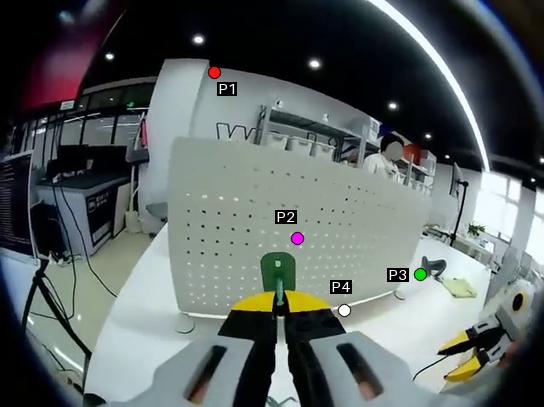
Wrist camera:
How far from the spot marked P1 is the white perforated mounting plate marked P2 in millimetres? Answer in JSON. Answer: {"value_mm": 2968}
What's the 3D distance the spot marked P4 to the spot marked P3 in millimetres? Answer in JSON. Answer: {"value_mm": 581}
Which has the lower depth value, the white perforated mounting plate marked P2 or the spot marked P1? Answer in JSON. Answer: {"value": "white perforated mounting plate marked P2"}
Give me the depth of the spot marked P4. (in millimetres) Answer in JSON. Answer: {"value_mm": 431}
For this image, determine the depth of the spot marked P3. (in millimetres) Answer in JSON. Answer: {"value_mm": 650}
